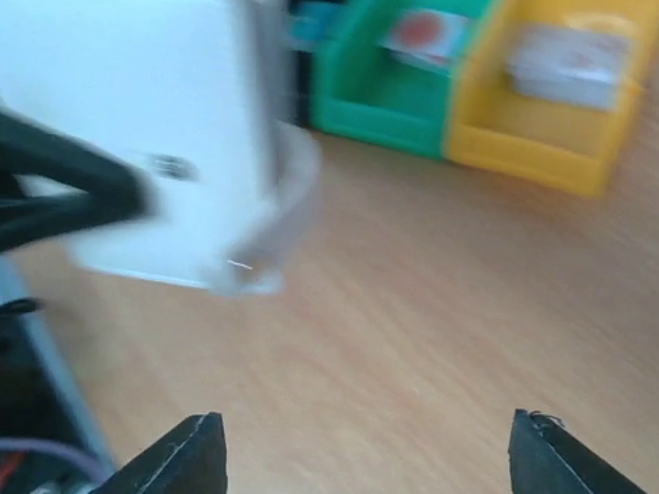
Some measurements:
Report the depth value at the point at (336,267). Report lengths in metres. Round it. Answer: 0.44 metres
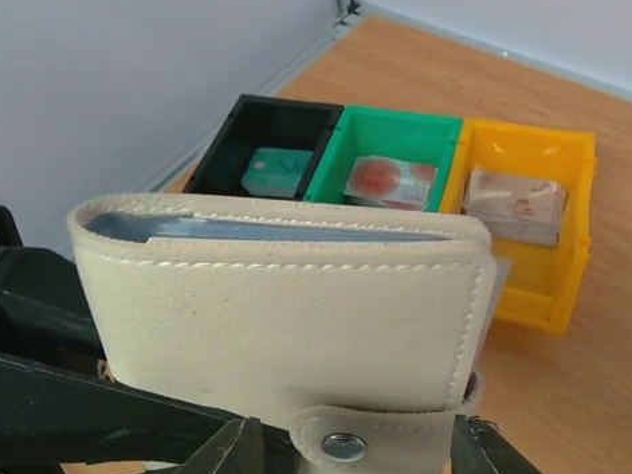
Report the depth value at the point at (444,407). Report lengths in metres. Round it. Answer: 0.11 metres
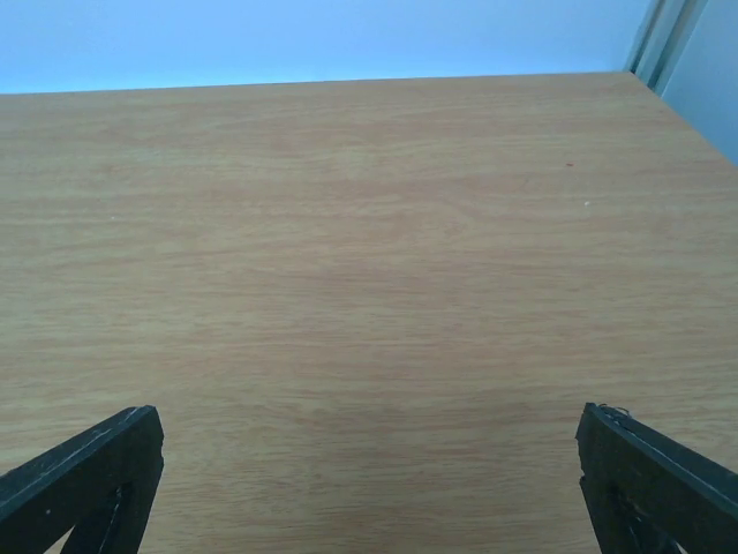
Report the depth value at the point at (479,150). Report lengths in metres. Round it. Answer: 0.31 metres
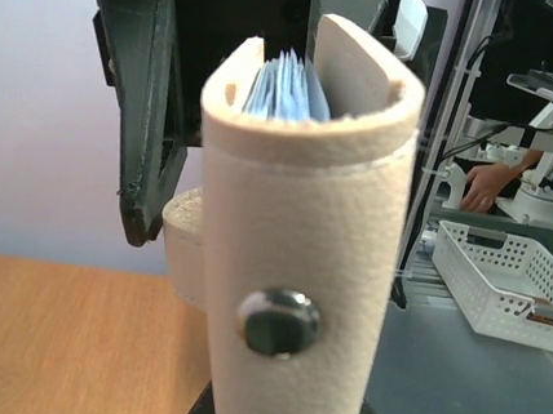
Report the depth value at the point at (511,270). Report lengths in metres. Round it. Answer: 1.03 metres
